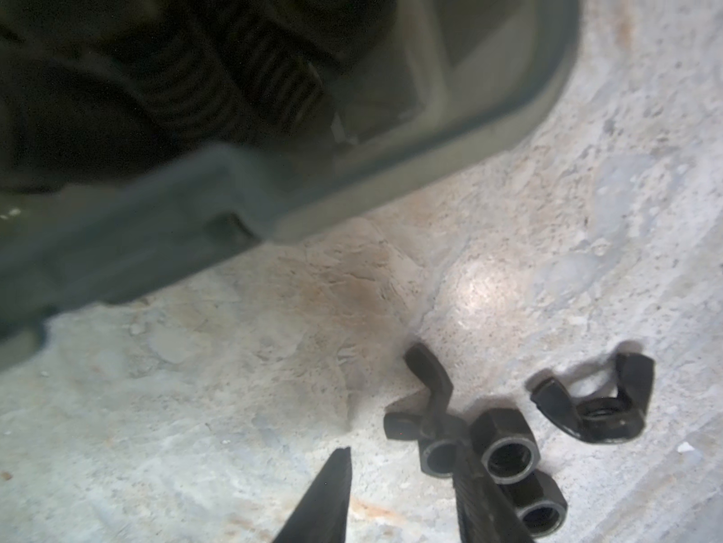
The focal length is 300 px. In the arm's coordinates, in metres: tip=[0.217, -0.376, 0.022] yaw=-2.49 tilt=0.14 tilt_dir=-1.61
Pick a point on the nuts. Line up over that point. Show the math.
Nuts: at (508, 452)
Going straight down, the gripper lands at: (403, 433)
Offset right in the picture ≈ 0.035 m
Offset up in the picture ≈ -0.008 m
Picture right, in the arm's axes = (cos(yaw), sin(yaw)) = (cos(-2.49), sin(-2.49)) = (-0.795, -0.606)
Picture up, in the arm's axes = (-sin(yaw), cos(yaw)) = (0.606, -0.795)
Move = offset right × picture right + offset up × picture up = 0.035 × (-0.795, -0.606) + (-0.008) × (0.606, -0.795) = (-0.033, -0.015) m
Target = tip + move = (0.217, -0.376) + (-0.033, -0.015) = (0.184, -0.391) m
Length of the move = √((-0.033)² + (-0.015)²) = 0.036 m
Already lined up (within 0.02 m)? 0.036 ≥ 0.02, so no
